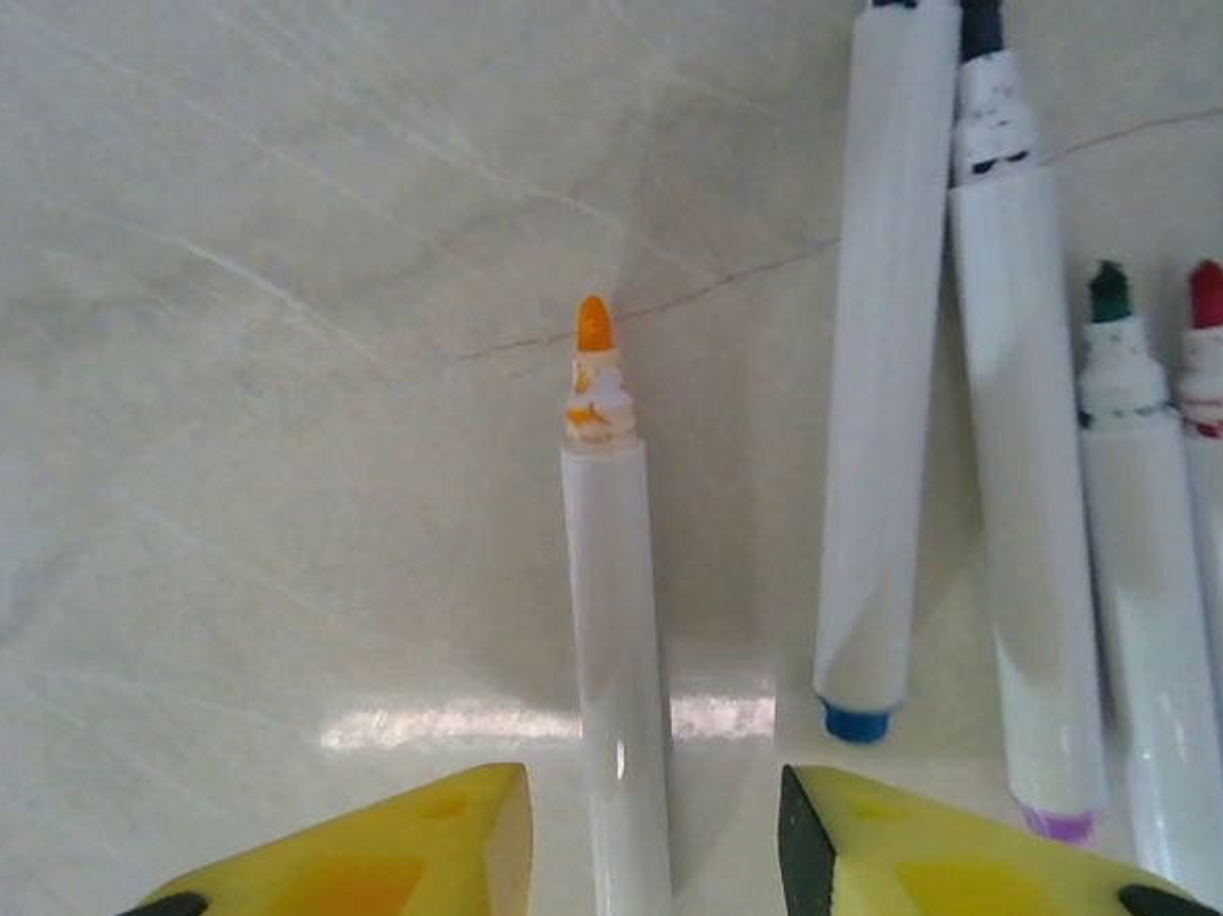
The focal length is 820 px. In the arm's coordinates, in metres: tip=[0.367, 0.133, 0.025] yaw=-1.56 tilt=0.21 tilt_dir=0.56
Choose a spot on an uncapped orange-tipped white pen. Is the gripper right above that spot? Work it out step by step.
Uncapped orange-tipped white pen: pixel (616, 705)
Where the gripper would land: (665, 751)
Error right in the picture ≈ -0.006 m
Error up in the picture ≈ 0.006 m
Picture right, in the arm's axes = (cos(yaw), sin(yaw)) = (cos(-1.56), sin(-1.56)) = (0.011, -1.000)
Picture up, in the arm's axes = (-sin(yaw), cos(yaw)) = (1.000, 0.011)
Move = error right × picture right + error up × picture up = -0.006 × (0.011, -1.000) + 0.006 × (1.000, 0.011) = (0.006, 0.006) m
Goal = tip + move = (0.367, 0.133) + (0.006, 0.006) = (0.373, 0.139) m
Distance to move = √(0.006² + 0.006²) = 0.008 m
Lined up (within 0.02 m)? 0.008 < 0.02, so yes
